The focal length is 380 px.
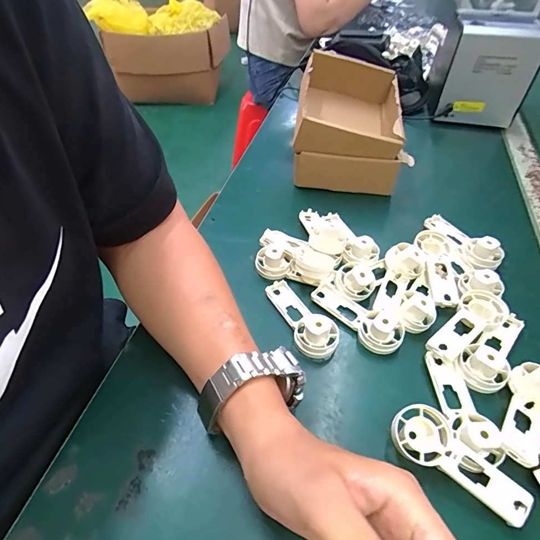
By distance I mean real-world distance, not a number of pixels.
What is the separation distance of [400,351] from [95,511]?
27.6cm

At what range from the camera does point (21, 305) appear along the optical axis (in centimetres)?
23.7

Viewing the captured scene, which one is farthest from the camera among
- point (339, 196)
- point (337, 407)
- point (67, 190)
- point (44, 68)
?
point (339, 196)

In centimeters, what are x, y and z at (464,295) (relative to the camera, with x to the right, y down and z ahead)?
(18.8, 2.5, 37.6)

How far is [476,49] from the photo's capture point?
57.5 cm

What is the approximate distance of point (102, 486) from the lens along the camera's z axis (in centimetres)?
26.5

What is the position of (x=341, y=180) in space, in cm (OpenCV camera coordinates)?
(9.4, -12.0, 50.9)

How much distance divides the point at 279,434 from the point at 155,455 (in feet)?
0.386

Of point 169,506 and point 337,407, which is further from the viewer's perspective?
point 337,407

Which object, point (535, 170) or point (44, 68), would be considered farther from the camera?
point (535, 170)

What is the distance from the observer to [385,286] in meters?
0.402

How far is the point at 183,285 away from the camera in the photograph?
30.9 centimetres

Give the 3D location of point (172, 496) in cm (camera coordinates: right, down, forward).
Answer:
(-7.0, 16.0, 26.2)

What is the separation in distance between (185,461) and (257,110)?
124.7 cm

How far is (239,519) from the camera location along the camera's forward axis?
256mm

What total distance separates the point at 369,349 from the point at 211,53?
228.3 cm

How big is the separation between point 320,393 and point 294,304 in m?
0.094

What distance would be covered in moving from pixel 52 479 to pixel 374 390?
0.261 metres

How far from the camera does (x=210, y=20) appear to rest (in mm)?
2015

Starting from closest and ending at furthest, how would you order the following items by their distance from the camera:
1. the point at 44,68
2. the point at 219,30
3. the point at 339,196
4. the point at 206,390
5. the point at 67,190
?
1. the point at 44,68
2. the point at 67,190
3. the point at 206,390
4. the point at 339,196
5. the point at 219,30

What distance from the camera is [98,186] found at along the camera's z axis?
0.271 meters

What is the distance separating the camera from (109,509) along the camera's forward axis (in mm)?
255

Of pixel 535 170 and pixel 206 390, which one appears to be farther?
pixel 535 170
